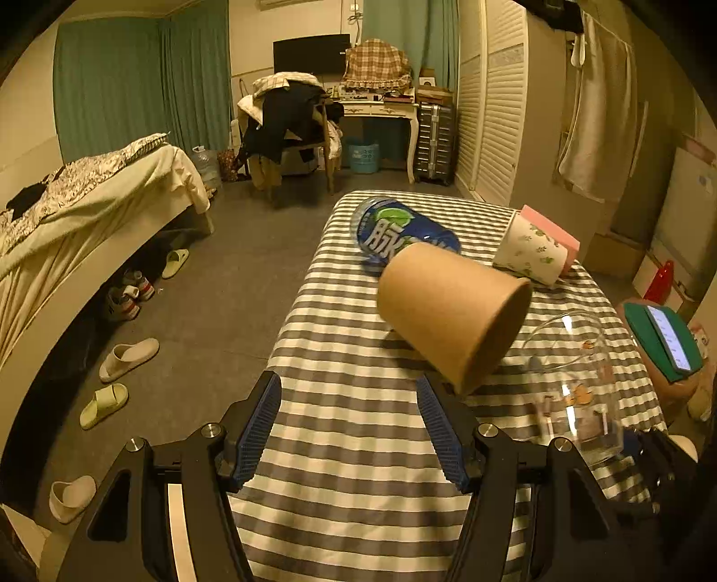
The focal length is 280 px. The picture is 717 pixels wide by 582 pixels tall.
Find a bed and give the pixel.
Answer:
[67, 215]

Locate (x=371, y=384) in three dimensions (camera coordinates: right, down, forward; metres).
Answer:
(0.017, 0.055, 0.189)

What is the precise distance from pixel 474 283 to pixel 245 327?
91.3cm

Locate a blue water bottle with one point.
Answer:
(399, 233)

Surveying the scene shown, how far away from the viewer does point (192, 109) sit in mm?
2248

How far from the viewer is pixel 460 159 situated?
6.499 feet

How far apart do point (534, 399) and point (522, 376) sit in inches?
0.92

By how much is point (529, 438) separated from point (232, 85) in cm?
339.7

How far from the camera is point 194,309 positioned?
3.328ft

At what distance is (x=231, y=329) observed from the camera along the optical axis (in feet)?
3.074

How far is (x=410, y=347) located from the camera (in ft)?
0.700

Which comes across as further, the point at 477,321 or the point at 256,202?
the point at 256,202

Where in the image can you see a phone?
[663,340]

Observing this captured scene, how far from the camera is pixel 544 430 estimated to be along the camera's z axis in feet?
0.484

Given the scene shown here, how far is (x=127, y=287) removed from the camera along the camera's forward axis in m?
0.938

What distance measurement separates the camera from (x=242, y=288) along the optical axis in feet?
3.650

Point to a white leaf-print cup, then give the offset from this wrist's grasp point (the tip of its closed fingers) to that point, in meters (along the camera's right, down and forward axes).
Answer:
[531,253], offset (0.202, -0.093, 0.120)

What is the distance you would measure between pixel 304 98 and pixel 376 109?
2.813ft

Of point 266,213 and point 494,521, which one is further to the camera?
point 266,213

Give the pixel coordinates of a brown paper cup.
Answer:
(453,314)

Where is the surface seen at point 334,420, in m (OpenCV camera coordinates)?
(-0.009, 0.074, 0.168)

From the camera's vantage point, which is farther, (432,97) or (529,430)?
(432,97)

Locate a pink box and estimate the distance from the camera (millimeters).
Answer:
[560,235], 270 millimeters
